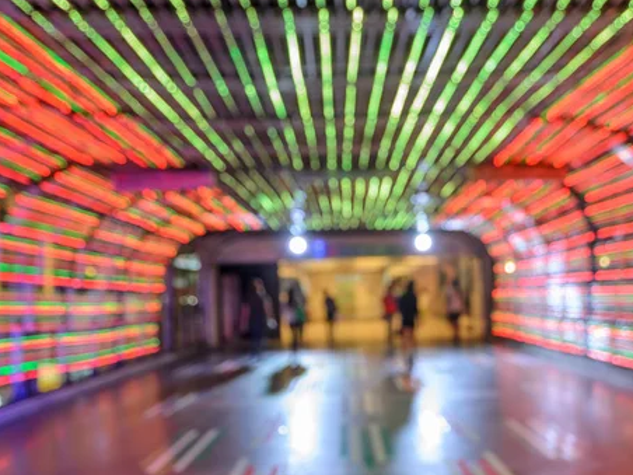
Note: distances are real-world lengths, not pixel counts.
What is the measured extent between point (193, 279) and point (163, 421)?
11.7 meters

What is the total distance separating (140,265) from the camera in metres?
16.7

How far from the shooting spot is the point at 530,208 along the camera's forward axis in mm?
15357

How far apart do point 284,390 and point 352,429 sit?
3590mm

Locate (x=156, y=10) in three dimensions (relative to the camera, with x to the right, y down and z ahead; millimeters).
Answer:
(-1189, -1687, 5397)

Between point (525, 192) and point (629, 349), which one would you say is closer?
point (629, 349)

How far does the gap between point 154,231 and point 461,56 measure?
11.2 m

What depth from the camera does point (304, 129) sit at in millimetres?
9506

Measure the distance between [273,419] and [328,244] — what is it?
41.9ft

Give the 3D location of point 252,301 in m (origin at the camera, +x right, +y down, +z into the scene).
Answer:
(-1.51, 1.54, 17.15)

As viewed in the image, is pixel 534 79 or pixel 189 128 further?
pixel 189 128

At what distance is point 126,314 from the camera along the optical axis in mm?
15702

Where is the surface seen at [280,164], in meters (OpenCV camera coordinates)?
(-0.59, -1.21, 11.90)

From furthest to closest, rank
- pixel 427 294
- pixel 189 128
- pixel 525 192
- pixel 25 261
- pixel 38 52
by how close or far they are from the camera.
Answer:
pixel 427 294 > pixel 525 192 > pixel 25 261 > pixel 189 128 > pixel 38 52

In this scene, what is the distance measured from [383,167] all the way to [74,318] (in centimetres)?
606

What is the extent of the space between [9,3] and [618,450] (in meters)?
6.44

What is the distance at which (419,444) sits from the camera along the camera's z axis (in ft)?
23.6

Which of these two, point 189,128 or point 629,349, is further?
point 629,349

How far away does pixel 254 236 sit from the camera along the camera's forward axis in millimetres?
21226

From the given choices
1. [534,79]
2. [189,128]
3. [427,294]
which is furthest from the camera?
[427,294]

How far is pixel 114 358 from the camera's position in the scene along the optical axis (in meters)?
14.6

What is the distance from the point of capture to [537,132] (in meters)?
9.50

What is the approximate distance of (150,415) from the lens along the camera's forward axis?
964cm
